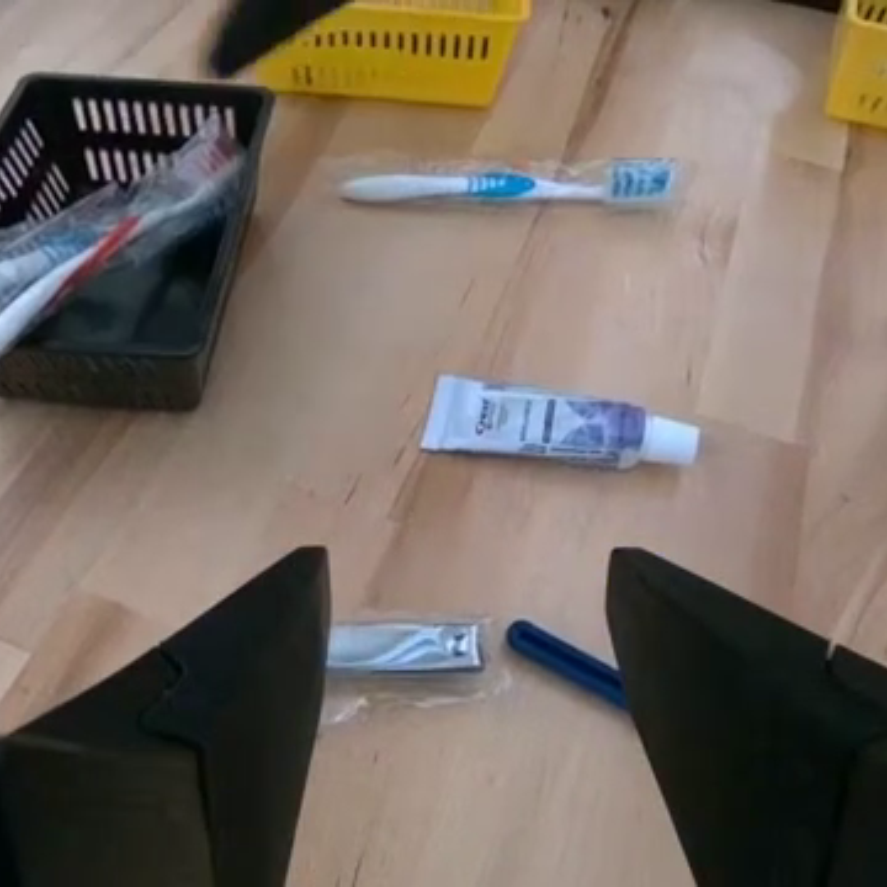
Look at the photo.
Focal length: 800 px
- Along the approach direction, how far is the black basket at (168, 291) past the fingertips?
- Approximately 25 cm
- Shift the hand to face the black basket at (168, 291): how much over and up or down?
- Left by 11 cm, up by 0 cm
